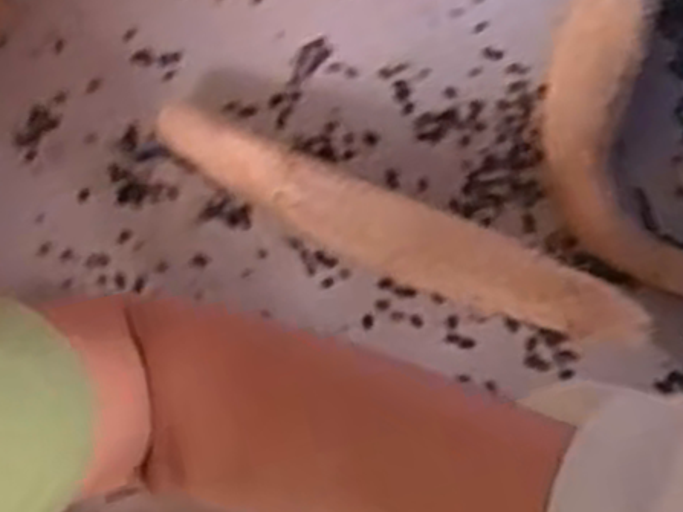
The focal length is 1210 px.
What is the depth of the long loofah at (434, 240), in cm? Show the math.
Edge pixels: (159, 138), (645, 339)
Real size ~ 39.1 cm
Apparent size = sqrt((645 - 159)**2 + (339 - 138)**2) = 526 px
Depth = focal length * real size / apparent size = 1210 * 39.1 / 526 = 89.9 cm
